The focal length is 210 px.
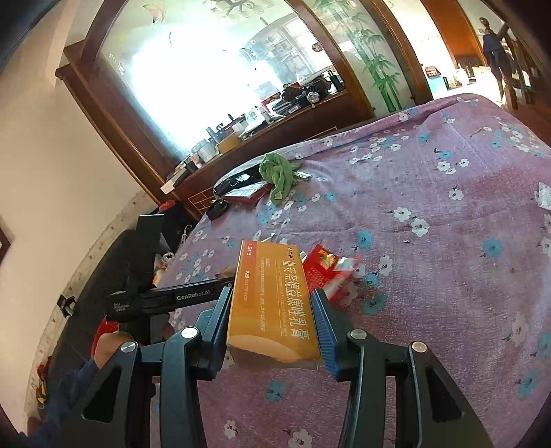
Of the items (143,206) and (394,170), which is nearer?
(394,170)

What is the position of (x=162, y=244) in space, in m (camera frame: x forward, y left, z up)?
(1.233, 0.707, -0.043)

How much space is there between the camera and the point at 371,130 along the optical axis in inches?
16.28

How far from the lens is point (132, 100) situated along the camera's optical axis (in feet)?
3.36

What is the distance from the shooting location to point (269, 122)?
75.3 cm

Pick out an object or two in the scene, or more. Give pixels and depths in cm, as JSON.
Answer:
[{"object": "orange carton", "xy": [272, 296], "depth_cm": 10.6}]

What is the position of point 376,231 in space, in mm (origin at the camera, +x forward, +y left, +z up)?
(230, -125, 8)

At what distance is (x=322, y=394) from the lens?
0.14 meters

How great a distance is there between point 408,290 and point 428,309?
29mm

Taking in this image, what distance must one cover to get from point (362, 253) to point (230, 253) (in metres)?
0.24

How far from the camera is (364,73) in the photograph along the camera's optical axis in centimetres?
57.8

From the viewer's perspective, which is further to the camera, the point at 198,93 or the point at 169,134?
the point at 169,134

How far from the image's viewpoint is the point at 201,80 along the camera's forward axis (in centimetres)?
81.9

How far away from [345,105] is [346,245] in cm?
60.6

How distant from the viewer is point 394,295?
6.50 inches

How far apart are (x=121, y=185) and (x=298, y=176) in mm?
1662

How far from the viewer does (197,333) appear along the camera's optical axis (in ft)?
0.24

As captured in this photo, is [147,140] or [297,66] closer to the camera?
[297,66]
